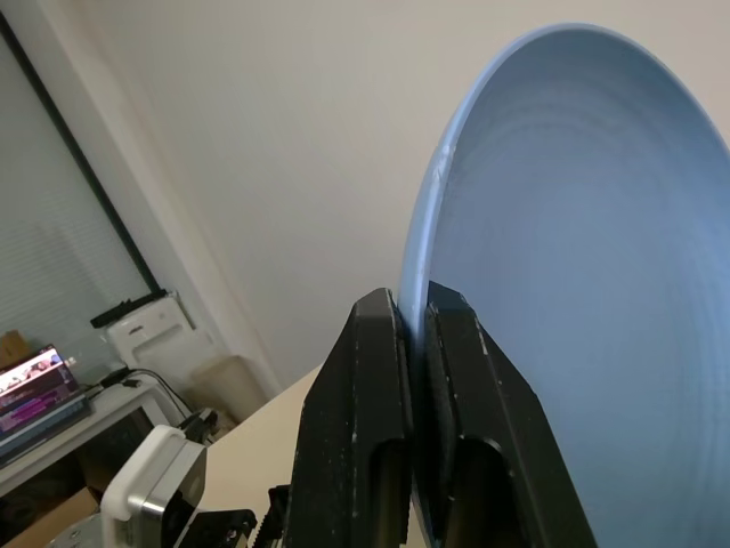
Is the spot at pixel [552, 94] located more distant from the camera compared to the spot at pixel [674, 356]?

Nope.

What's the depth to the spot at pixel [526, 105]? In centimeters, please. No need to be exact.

13

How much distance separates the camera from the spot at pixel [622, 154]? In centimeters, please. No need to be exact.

16

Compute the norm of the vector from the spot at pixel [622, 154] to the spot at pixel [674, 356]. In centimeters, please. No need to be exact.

8

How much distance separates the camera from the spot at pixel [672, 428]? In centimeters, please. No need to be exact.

16

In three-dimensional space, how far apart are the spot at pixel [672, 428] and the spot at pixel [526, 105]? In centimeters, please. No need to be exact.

13

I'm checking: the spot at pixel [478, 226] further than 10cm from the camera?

Yep.

